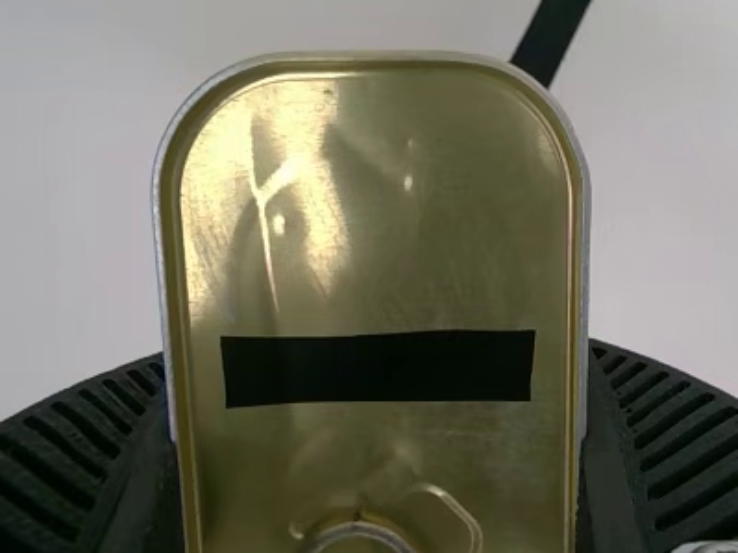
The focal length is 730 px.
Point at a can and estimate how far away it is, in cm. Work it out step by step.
Pixel: (370, 215)
Endpoints: (171, 405), (583, 405)
Size in pixels = 583 - 171 = 412 px
Real size ≈ 5.2 cm
Depth = focal length × real size / size in pixels = 730 × 5.2 / 412 = 9.2 cm
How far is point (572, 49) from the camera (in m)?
0.293
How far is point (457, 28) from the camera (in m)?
0.286
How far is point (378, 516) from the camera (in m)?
0.094
